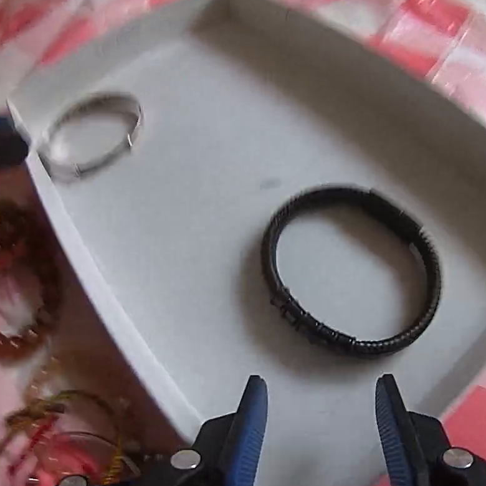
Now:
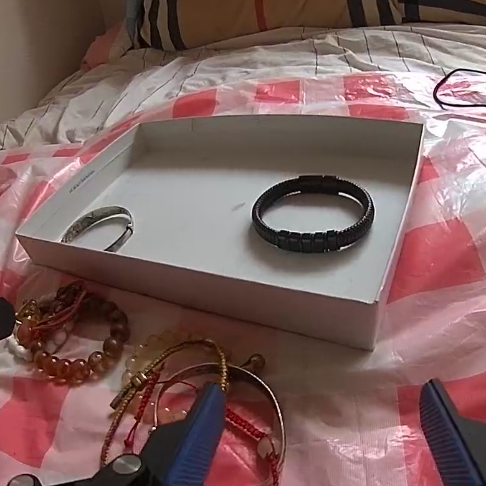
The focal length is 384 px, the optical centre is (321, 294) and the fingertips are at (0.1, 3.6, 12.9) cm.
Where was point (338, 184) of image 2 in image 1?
[414, 235]
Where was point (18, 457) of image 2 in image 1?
out of view
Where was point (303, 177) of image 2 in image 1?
[375, 195]
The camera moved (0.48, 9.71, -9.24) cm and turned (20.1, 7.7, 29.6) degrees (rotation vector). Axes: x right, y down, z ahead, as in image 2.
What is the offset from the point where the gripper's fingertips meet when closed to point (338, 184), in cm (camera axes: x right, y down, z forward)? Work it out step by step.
In image 1: (414, 235)
Lens distortion: small
With the camera's turn undone = (414, 235) rotated by (-20.1, -7.7, -29.6) degrees = (356, 341)
Parallax in y = 341 - 184 = 157 px
Pixels from centre = 341 - 294 = 47 px
Depth = (focal length * move down - pixels from centre * move ahead) / parallax = (384 * 9.71 - 47 * (-9.24)) / 157 = (3728.64 - (-434.28)) / 157 = 4162.92 / 157 = 26.5 cm
Right of the camera ~ 1.2 cm
Down from the camera ~ -7.8 cm
Offset = (right, down, depth) - fingertips = (1.2, -7.8, 26.5) - (0.1, 3.6, 12.9) = (1.1, -11.4, 13.6) cm
If I closed now, would that point be between the fingertips? no
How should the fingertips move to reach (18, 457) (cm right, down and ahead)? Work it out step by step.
In image 1: out of view, so can't triangulate
Depth by eye ~ 13.7 cm
Right of the camera ~ -15.5 cm
Down from the camera ~ 8.4 cm
Offset = (right, down, depth) - fingertips = (-15.5, 8.4, 13.7) - (0.1, 3.6, 12.9) = (-15.6, 4.8, 0.8) cm
If I closed now, would that point be between the fingertips? no
